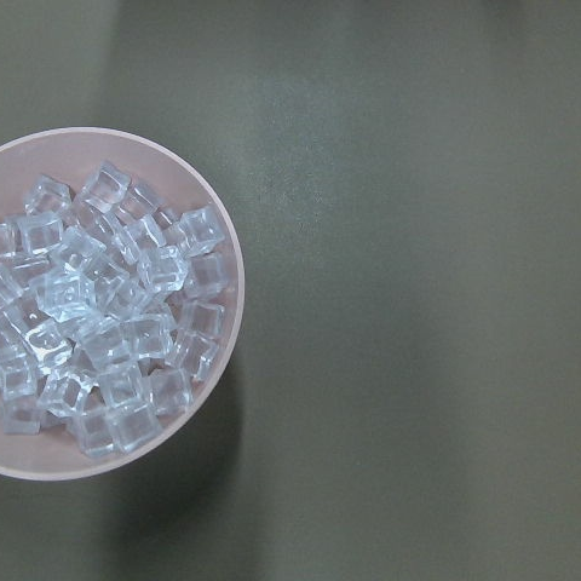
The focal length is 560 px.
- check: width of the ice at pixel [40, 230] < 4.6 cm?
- Yes.
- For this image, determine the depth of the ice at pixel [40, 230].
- 35.6 cm.
